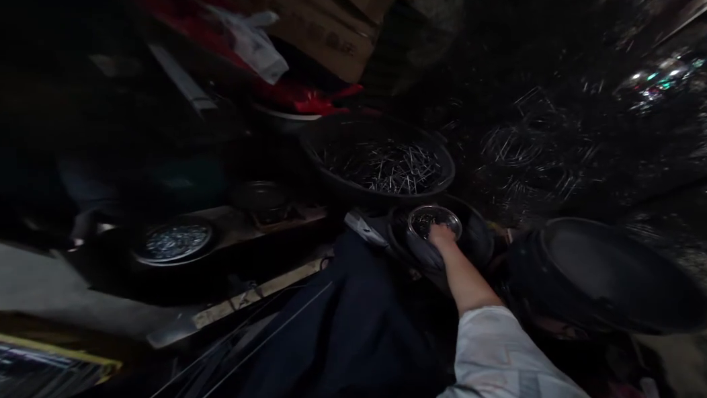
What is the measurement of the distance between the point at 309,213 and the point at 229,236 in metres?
0.26

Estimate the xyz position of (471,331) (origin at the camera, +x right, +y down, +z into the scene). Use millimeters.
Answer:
(158, 239, 247)

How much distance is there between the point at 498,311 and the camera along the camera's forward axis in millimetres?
267

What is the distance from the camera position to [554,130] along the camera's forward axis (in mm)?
950

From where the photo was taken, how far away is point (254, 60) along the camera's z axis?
55.8cm

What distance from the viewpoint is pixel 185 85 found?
331 millimetres

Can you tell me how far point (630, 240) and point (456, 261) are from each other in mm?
640

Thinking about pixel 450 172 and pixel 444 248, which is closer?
pixel 444 248

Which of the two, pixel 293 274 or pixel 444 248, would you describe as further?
pixel 293 274

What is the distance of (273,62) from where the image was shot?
1.816 ft

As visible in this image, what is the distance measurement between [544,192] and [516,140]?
37.3cm

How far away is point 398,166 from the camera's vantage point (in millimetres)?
665

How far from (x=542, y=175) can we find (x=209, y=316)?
1.54 metres

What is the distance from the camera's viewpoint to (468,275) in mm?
375

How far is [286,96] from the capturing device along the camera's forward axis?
2.412 feet

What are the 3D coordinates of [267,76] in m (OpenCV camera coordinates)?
(-0.190, -0.379, 0.579)

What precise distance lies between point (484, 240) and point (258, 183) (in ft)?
2.80

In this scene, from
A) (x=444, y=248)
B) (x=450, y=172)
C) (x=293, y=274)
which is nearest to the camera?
(x=444, y=248)

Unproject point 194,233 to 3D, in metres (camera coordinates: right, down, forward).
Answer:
(-0.462, 0.140, 0.780)

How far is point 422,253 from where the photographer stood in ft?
2.13

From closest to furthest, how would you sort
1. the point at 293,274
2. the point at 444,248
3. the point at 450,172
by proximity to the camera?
the point at 444,248 → the point at 450,172 → the point at 293,274

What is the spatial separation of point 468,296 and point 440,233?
233mm

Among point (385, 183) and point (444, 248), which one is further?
point (385, 183)
